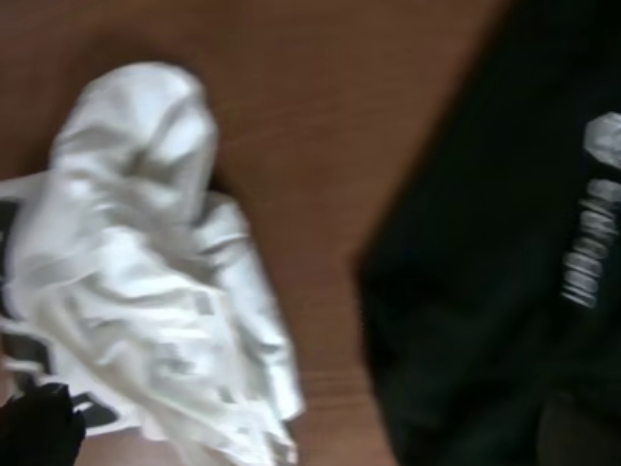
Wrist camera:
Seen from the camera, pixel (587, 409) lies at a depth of 8 centimeters.
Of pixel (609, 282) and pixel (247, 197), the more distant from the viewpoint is pixel (247, 197).
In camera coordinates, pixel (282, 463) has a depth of 33 centimeters.
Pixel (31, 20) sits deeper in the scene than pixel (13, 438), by 25 centimeters.
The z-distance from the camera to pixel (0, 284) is 29 centimeters.
